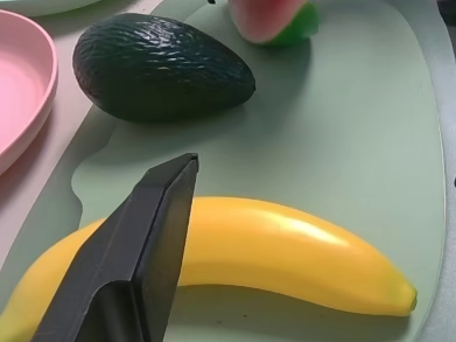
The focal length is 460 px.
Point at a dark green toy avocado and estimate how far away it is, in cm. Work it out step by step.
Position in the image: (147, 68)
Edge pixels: (163, 18), (163, 120)
Span in the image = 120 - 18 = 102 px
Real span ~ 5.1 cm
Distance from the camera = focal length * real span / span in the image = 460 * 5.1 / 102 = 23.0 cm
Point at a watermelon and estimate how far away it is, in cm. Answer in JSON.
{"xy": [272, 12], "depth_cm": 26.1}
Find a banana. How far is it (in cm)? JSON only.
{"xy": [246, 243], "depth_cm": 16.1}
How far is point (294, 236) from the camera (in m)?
0.162
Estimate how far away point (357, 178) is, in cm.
22.0
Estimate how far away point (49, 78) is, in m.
0.267
